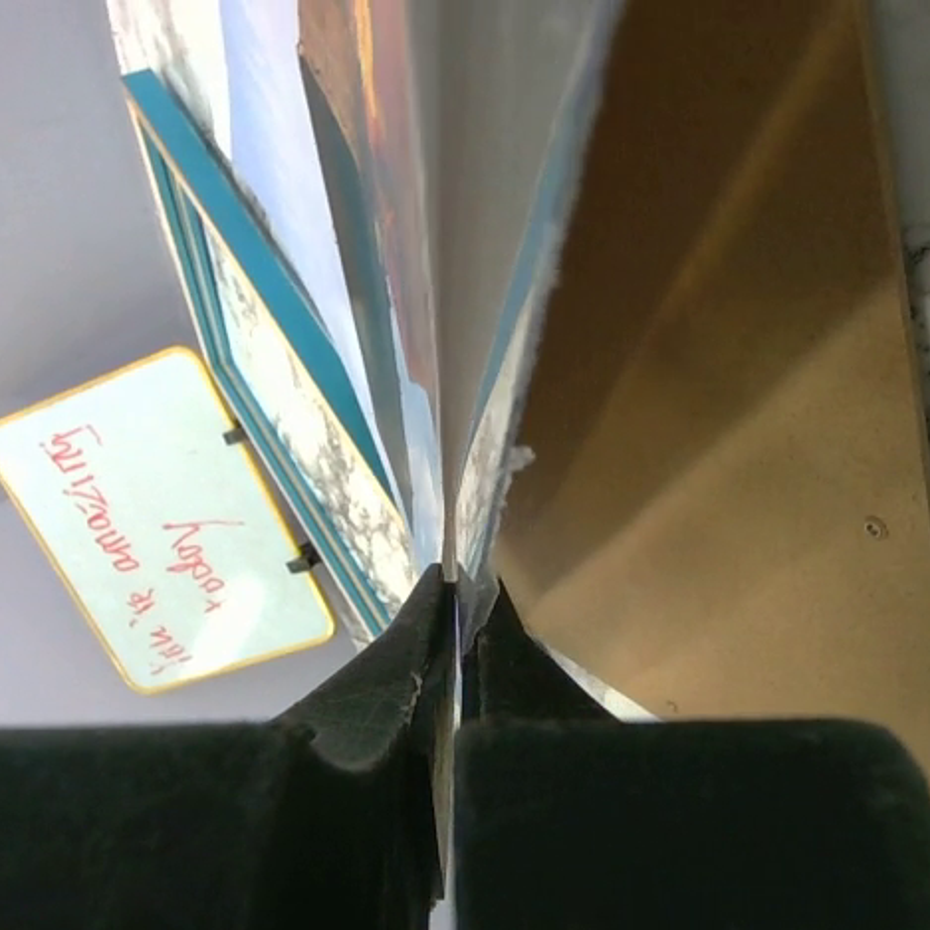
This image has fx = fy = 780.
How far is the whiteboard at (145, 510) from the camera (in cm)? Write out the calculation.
Actual span: about 34.6 cm
Edge pixels: (83, 386), (225, 670)
Span in the image = sqrt((225 - 83)^2 + (670 - 386)^2) = 318 px
Depth = focal length * actual span / span in the image = 780 * 34.6 / 318 = 84.9 cm
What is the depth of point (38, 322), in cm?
76.7
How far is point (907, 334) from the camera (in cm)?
13.5
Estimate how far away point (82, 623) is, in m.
0.94
